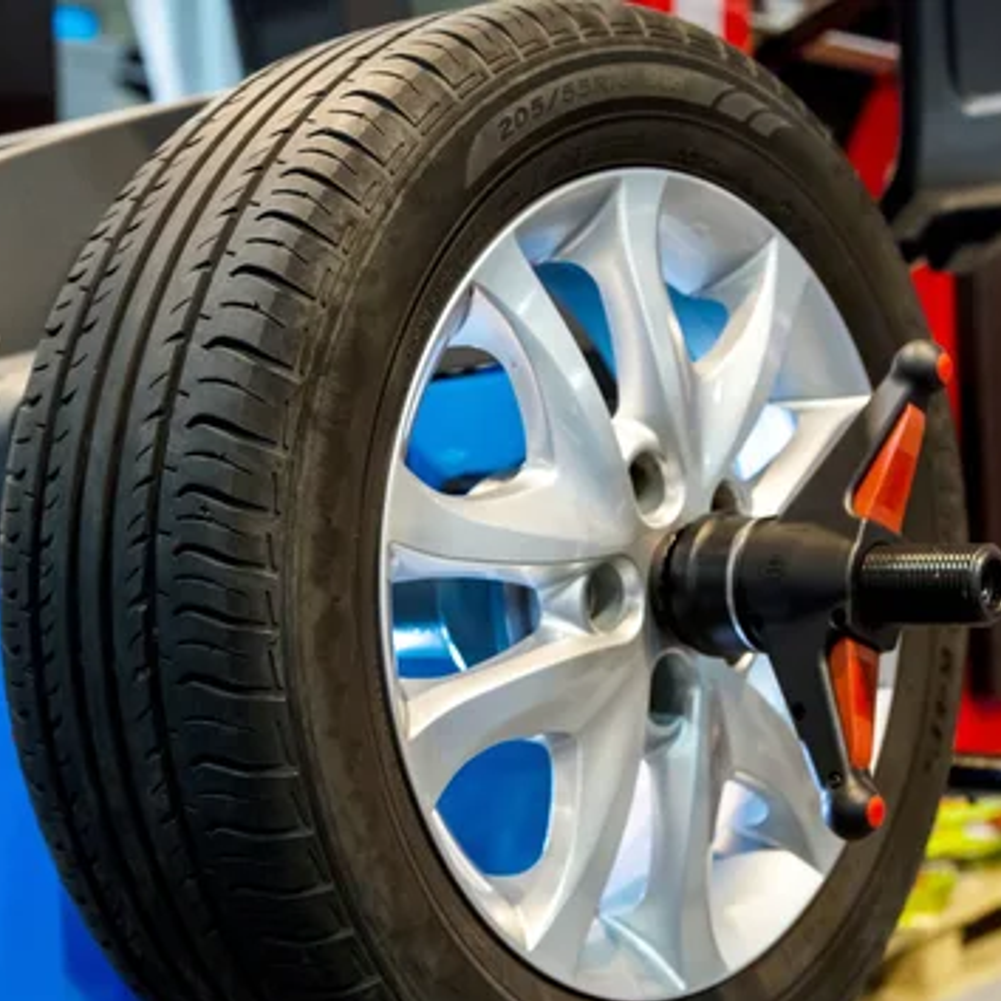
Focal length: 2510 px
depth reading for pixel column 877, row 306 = 142 centimeters
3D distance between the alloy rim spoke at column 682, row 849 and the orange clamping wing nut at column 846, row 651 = 14 centimeters
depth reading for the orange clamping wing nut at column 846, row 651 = 125 centimeters
